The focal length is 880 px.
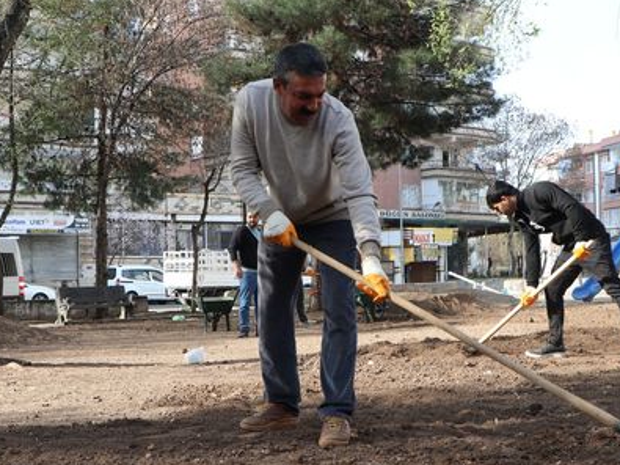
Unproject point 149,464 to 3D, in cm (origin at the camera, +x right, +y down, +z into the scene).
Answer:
(-60, 87, 337)

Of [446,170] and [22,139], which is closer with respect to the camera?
[22,139]

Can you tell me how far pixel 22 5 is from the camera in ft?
28.6

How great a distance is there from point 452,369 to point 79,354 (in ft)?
18.7

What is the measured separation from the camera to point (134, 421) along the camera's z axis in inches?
175

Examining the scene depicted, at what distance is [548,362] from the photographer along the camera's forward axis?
21.4 feet

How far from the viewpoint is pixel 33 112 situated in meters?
18.9

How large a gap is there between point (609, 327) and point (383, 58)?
8908 mm

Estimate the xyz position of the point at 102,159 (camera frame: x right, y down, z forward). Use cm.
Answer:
(-451, -159, 1953)

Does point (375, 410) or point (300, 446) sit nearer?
point (300, 446)

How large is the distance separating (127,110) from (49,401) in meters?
14.1

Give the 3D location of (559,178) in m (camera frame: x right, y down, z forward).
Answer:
(14.72, -3.20, 51.39)

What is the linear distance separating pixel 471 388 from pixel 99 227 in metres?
15.1

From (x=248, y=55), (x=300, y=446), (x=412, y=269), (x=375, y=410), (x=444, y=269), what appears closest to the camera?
(x=300, y=446)

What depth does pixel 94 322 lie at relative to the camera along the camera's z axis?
18.3m

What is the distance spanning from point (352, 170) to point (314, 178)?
0.59 ft

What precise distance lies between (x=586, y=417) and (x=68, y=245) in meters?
35.9

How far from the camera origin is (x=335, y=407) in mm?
3671

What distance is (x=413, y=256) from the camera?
138 feet

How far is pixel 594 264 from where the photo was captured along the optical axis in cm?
656

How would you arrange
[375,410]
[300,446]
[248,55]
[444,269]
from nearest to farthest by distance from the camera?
[300,446] → [375,410] → [248,55] → [444,269]

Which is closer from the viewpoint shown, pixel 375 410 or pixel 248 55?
pixel 375 410

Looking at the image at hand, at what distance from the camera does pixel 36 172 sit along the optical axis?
19.9 m
